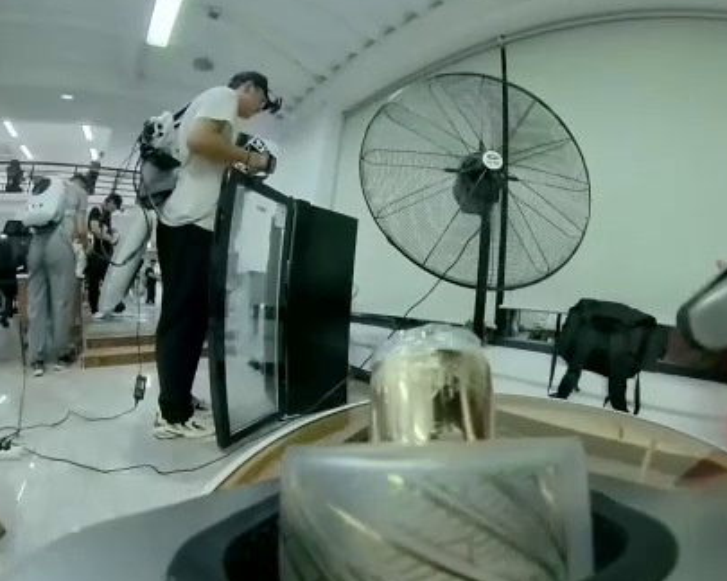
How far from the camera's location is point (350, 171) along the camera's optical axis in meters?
2.618

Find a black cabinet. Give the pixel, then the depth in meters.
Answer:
(277,321), 1.248 meters

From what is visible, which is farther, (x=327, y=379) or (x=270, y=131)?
(x=270, y=131)

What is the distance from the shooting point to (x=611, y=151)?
100.6cm

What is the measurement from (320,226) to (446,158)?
0.725m

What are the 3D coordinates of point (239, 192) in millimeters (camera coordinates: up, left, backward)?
(371, 471, -1017)

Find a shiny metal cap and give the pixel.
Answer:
[431,384]

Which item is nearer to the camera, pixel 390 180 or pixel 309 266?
pixel 390 180

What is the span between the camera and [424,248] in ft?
2.717

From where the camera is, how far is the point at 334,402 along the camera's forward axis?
1455 millimetres

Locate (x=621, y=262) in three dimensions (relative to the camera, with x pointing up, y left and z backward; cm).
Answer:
(19.2, -124.5, -96.9)

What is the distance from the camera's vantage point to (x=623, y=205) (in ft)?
3.178

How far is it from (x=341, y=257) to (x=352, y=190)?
52.28 inches

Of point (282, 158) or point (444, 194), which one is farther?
point (282, 158)

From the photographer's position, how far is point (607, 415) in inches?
12.23

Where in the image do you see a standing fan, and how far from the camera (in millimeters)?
(476,178), 805 millimeters

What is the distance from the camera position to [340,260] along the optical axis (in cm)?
146.4

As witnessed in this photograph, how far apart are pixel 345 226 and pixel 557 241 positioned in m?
1.049

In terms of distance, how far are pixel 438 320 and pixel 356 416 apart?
1538 mm

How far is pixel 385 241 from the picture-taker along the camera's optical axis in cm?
219.1
